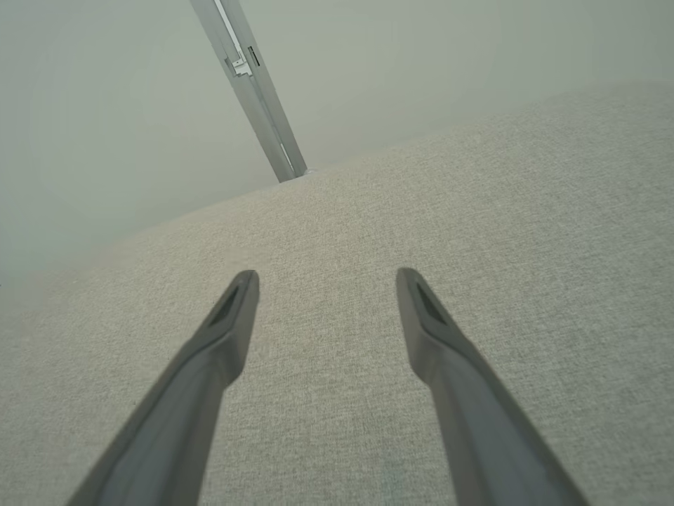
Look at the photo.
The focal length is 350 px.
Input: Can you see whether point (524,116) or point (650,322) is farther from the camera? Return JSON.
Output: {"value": "point (524,116)"}
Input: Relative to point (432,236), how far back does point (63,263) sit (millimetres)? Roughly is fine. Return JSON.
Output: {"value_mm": 213}
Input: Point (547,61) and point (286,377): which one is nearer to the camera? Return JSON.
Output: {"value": "point (286,377)"}
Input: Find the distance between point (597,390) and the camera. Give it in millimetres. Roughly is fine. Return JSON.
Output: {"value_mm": 161}
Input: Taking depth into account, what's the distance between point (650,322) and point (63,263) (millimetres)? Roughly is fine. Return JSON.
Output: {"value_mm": 633}
